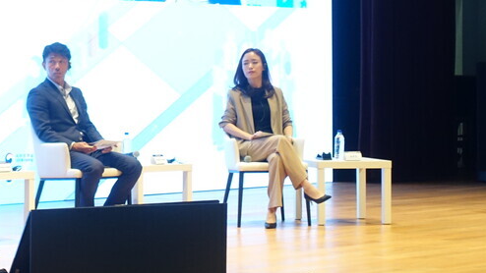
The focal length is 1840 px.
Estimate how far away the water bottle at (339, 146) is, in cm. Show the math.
Opposite edges: (338, 129), (338, 160)
Physical size: about 22.1 cm
Size in pixels = 160 - 129 = 31 px
Distance = focal length * physical size / size in pixels = 1840 * 22.1 / 31 = 1311.7 cm
